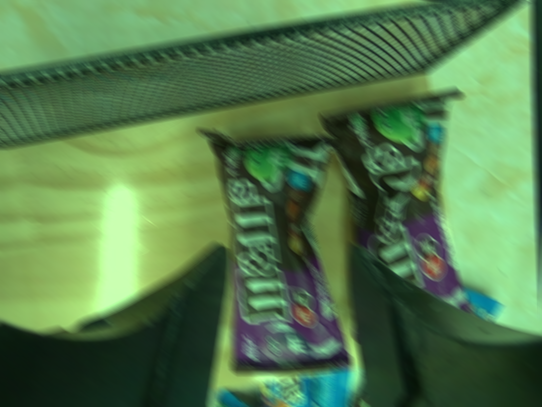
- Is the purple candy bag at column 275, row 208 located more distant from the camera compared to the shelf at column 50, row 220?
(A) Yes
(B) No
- (B)
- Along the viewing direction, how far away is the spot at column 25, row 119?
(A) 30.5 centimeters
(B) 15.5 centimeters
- (B)
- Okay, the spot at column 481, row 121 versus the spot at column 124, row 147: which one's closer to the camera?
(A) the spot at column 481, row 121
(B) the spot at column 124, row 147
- (B)
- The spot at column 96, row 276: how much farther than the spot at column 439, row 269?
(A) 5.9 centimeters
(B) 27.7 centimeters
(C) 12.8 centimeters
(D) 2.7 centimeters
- (D)
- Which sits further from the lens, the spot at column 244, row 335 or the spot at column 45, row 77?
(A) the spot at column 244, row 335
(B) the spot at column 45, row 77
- (A)
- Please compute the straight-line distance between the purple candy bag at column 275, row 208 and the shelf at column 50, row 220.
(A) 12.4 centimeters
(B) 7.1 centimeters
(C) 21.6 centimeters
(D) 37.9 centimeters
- (A)
